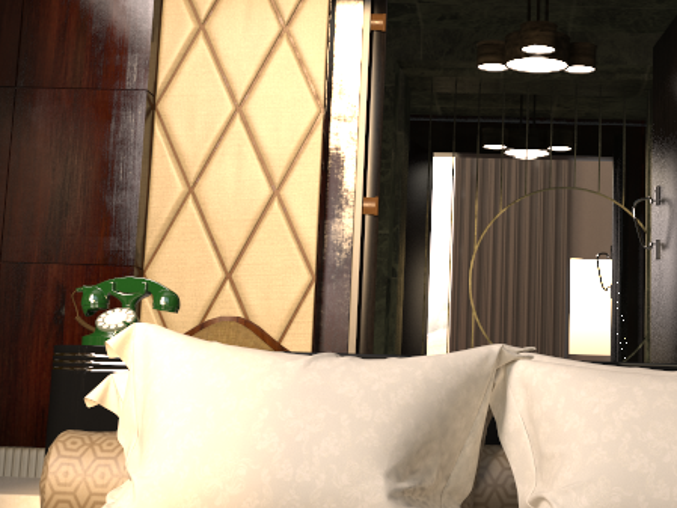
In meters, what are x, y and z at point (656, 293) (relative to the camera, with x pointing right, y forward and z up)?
(1.27, 5.28, -0.16)

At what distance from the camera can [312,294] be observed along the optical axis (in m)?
4.62

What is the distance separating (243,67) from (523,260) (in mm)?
2231

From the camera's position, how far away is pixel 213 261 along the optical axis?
467cm

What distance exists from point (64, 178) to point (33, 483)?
102 cm

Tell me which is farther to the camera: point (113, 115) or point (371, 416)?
point (113, 115)

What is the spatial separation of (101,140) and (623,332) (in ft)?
9.40

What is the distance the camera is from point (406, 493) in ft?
5.25

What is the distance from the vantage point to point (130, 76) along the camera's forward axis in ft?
15.3

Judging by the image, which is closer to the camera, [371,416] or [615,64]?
[371,416]

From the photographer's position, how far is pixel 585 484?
1.55 metres

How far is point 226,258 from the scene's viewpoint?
466cm

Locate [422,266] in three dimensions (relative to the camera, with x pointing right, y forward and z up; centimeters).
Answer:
(41, 651, -6)

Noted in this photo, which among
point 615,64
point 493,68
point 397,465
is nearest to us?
point 397,465

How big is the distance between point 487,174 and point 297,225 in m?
2.08

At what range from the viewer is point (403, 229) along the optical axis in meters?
6.54

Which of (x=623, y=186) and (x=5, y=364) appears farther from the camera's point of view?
(x=623, y=186)

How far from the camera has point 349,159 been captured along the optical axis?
4.78 m

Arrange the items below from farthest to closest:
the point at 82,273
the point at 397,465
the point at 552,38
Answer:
1. the point at 552,38
2. the point at 82,273
3. the point at 397,465

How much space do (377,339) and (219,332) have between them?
1.76 metres

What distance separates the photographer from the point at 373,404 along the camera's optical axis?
164 cm

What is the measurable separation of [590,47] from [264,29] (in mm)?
1536

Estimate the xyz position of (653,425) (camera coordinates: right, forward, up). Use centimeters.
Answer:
(37, 158, -20)
